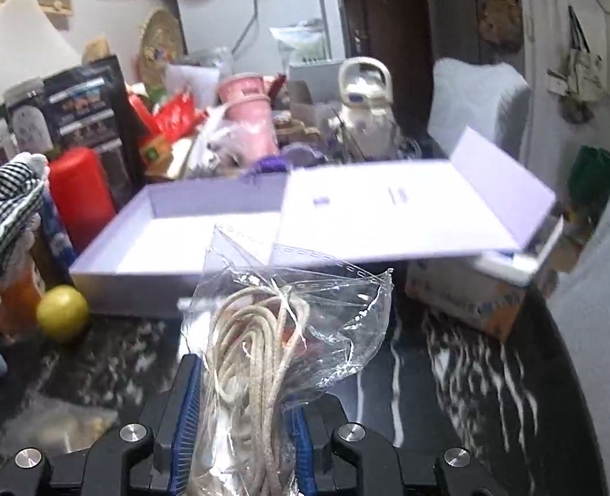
**Question:** Distance of the black marbled table seen at (451, 396) from the lens?
**Answer:** 24.5 centimeters

**Question:** How far is the spot at pixel (340, 217) from where the picture was taken?
**Answer:** 34.8 centimeters

**Question:** If you measured straight from the spot at pixel (264, 44) to the black marbled table seen at (451, 396) with a ruler, what would you get?
**Answer:** 108.5 centimeters

**Question:** Range to the yellow lemon seen at (63, 313)?
**Answer:** 28.5 centimeters

